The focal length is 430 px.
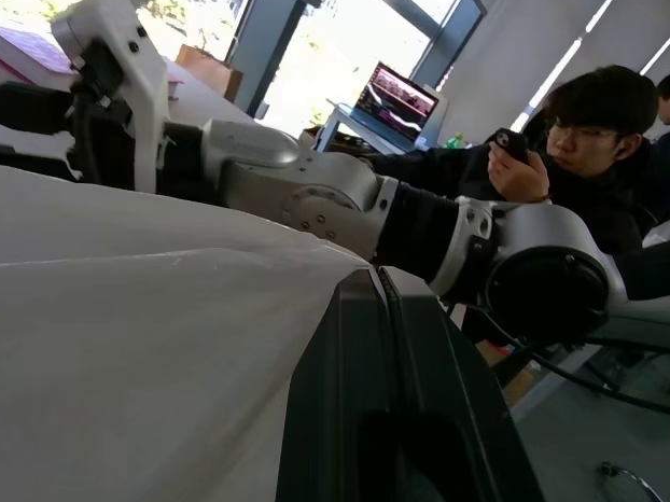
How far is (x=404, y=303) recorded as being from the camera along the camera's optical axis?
74mm

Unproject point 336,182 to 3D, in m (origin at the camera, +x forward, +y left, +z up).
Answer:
(0.231, -0.001, 0.037)

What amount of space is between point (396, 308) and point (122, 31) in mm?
187

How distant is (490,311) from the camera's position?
0.816 ft

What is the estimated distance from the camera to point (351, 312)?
0.240 feet

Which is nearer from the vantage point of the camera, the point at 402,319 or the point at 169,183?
the point at 402,319

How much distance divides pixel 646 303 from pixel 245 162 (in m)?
0.232

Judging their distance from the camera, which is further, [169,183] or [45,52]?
[45,52]

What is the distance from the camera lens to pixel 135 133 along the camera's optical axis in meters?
0.209

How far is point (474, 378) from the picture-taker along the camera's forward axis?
0.063 m

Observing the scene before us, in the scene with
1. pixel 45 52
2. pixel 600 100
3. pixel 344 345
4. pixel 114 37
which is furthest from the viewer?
pixel 600 100

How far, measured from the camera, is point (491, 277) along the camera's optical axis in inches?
9.28

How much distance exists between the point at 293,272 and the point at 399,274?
0.037 meters

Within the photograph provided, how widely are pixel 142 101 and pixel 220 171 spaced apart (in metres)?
0.051

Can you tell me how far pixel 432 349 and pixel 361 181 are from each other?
0.597 ft

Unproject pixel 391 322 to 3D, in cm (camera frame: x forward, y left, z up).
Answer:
(7.2, -1.0, -1.2)

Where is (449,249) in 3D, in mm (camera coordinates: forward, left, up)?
(239, -64, 1)

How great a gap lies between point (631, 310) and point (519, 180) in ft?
2.163

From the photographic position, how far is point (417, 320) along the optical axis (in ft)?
0.232

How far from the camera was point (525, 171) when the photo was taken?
2.729 ft

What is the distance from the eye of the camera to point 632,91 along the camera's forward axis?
88.3cm

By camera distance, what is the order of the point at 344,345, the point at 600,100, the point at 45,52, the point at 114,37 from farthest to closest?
the point at 600,100
the point at 45,52
the point at 114,37
the point at 344,345
